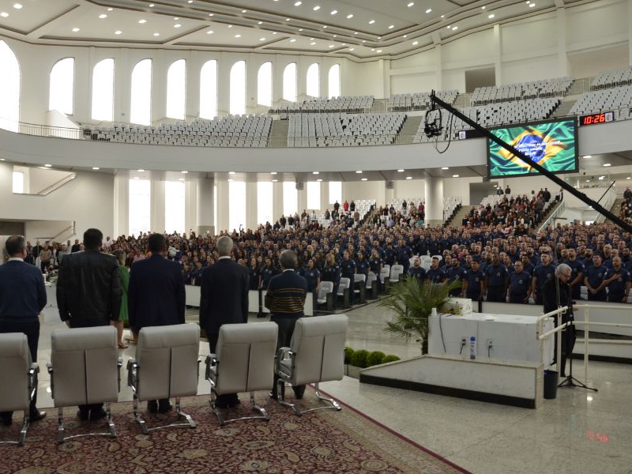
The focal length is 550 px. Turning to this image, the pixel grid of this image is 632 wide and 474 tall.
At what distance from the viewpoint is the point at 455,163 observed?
2421cm

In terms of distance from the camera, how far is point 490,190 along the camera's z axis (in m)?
37.2

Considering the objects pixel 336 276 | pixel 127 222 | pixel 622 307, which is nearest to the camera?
pixel 622 307

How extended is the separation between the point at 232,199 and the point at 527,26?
2117cm

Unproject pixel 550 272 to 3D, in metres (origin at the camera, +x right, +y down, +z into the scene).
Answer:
(4.02, 0.60, 9.54)

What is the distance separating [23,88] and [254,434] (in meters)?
30.3

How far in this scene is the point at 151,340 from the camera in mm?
4615

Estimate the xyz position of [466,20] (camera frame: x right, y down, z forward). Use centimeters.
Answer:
(915, -1316, 3367)

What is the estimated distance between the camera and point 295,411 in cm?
525

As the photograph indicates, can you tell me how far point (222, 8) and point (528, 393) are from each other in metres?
27.3

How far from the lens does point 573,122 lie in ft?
69.3

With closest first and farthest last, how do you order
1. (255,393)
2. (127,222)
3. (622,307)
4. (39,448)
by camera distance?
(39,448)
(255,393)
(622,307)
(127,222)

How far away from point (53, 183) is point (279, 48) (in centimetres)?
1709

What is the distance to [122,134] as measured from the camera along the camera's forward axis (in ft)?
83.0

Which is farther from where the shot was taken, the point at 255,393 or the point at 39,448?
the point at 255,393

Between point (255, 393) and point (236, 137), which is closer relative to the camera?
point (255, 393)

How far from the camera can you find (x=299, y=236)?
796 inches

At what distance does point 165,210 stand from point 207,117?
669 centimetres

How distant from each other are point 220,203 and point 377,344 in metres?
26.9

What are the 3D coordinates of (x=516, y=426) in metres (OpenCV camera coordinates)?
(1.84, 1.75, 5.10)

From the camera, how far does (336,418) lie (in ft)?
17.0

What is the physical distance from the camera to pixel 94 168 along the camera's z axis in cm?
2519

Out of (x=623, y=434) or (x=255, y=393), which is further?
(x=255, y=393)
